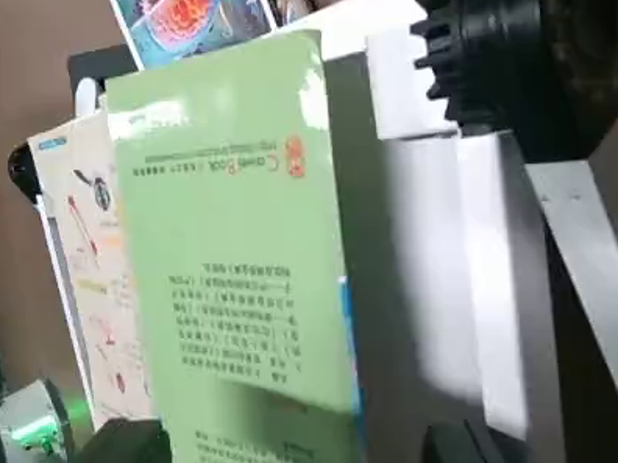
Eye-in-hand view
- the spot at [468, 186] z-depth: 13.9 cm
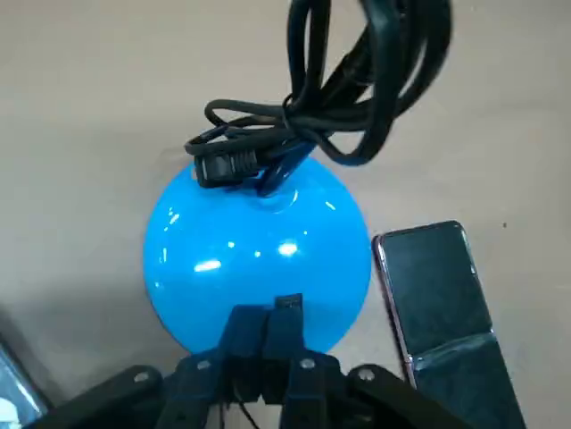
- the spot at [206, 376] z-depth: 9.1 cm
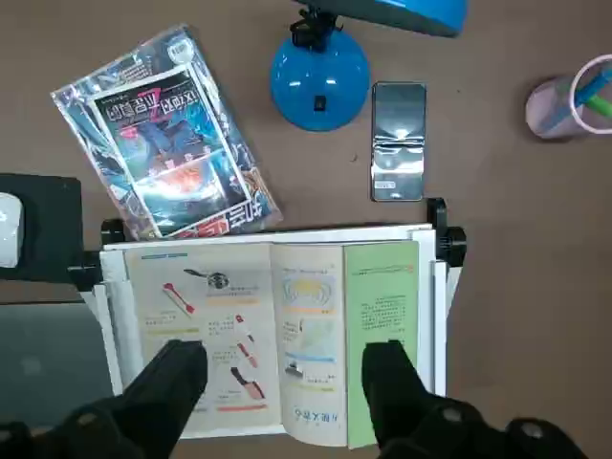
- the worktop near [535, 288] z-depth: 57.2 cm
